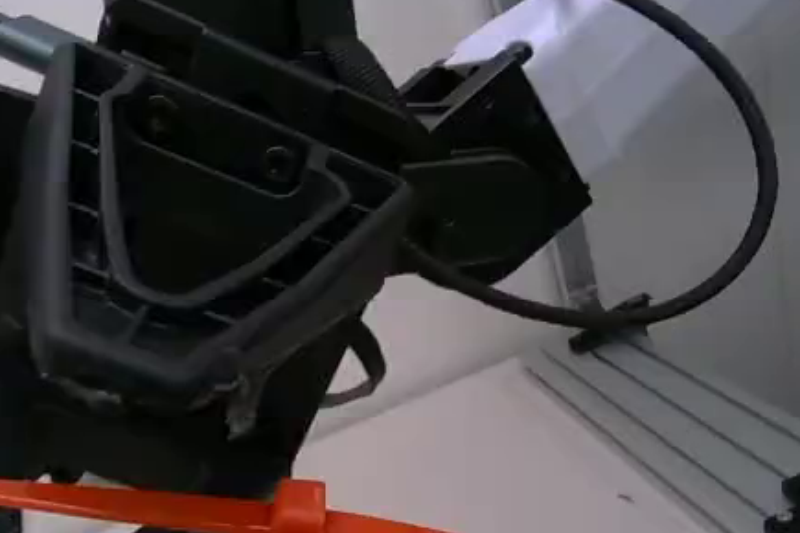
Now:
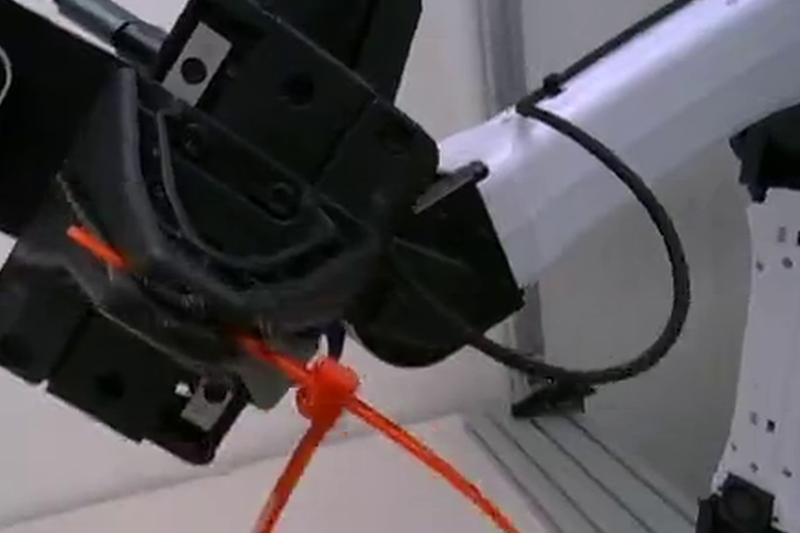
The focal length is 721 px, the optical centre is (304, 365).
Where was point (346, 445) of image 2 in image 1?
[403, 408]
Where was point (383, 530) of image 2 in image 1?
[455, 489]
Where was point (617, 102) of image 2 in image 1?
out of view
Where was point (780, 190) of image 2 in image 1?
out of view
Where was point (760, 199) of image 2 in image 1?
out of view
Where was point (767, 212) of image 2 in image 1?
out of view
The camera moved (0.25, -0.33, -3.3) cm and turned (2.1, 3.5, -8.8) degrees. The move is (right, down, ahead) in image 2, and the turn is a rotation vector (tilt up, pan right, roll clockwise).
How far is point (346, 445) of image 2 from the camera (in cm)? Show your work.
Match in image 1: (403, 408)
Lens distortion: small
With the camera's turn undone = (403, 408) rotated by (-2.1, -3.5, 8.8) degrees = (349, 445)
Shift in x = 349 - 346 = 3 px, too small to triangulate
Depth by eye ~ 100.1 cm
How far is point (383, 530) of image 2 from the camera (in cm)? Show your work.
Match in image 1: (455, 489)
Lens distortion: small
With the camera's turn undone = (455, 489) rotated by (-2.1, -3.5, 8.8) degrees = (388, 533)
Shift in x = 388 - 383 = 5 px, too small to triangulate
Depth by eye ~ 80.6 cm
